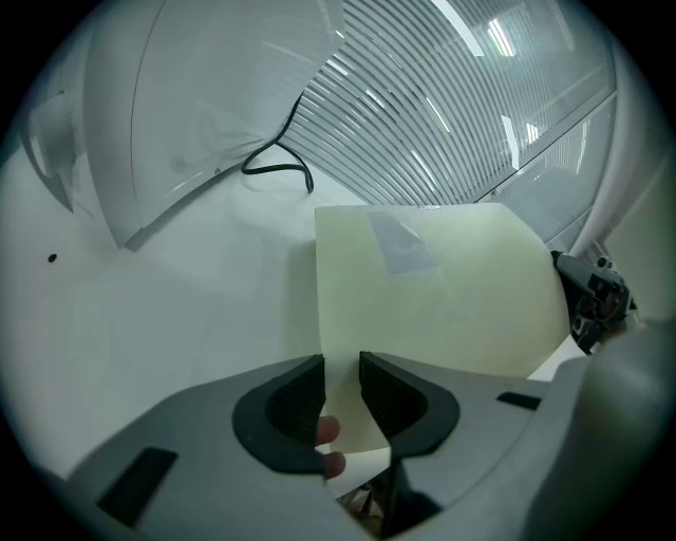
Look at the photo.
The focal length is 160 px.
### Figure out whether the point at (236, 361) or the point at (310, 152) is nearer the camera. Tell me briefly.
The point at (236, 361).

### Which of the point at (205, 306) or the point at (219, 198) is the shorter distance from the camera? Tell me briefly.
The nearer one is the point at (205, 306).

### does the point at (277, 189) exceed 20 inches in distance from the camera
no

